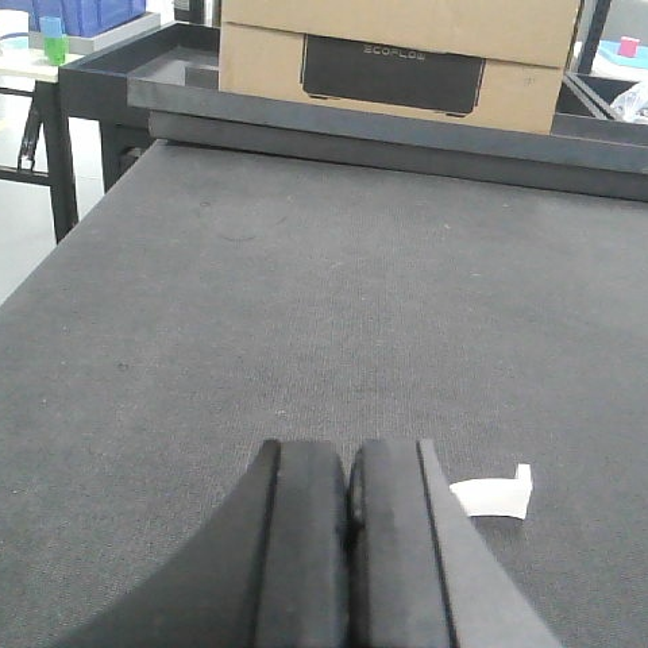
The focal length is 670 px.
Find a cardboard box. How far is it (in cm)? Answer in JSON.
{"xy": [338, 73], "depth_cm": 91.8}
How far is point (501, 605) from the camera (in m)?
0.073
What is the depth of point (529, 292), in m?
0.694
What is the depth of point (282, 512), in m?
0.087
